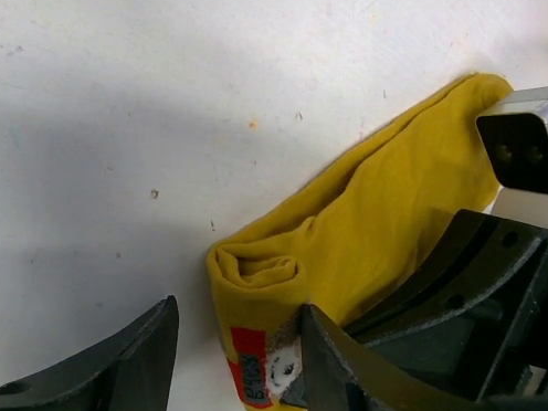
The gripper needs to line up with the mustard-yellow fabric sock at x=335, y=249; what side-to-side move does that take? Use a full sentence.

The left/right displacement of the mustard-yellow fabric sock at x=335, y=249 relative to the tool tip is 0.038 meters to the right.

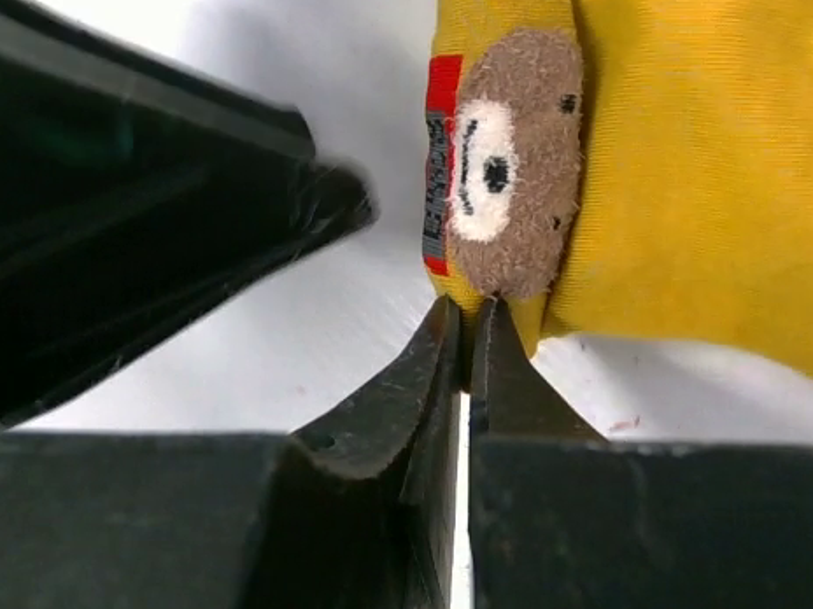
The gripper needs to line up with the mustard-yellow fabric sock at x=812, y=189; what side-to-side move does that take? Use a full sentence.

The left/right displacement of the mustard-yellow fabric sock at x=812, y=189 relative to the tool tip is 0.062 meters to the right.

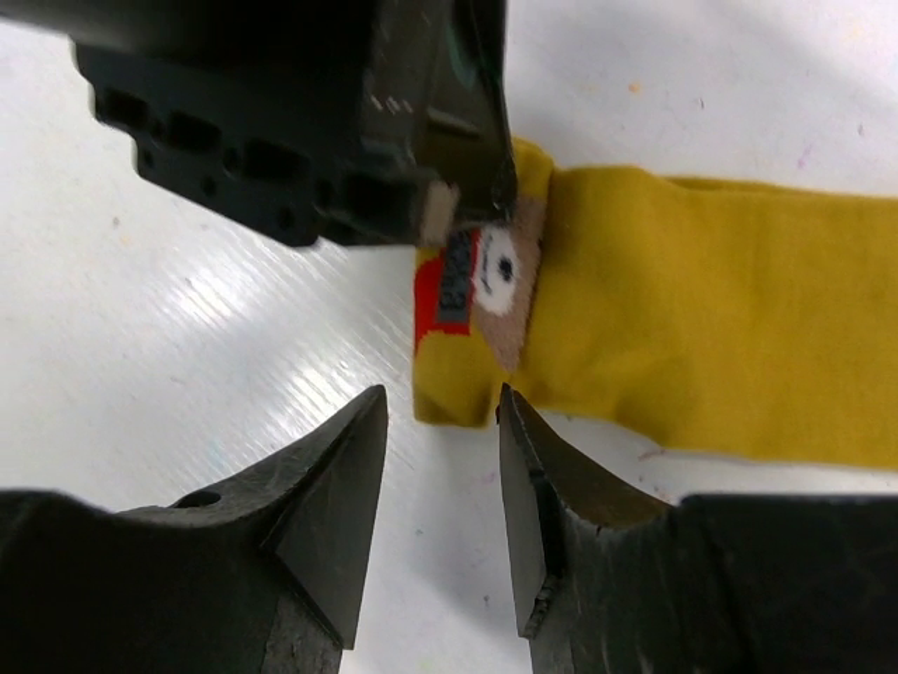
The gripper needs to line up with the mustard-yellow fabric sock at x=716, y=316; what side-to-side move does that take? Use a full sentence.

The left/right displacement of the mustard-yellow fabric sock at x=716, y=316 relative to the tool tip is 0.083 meters to the right.

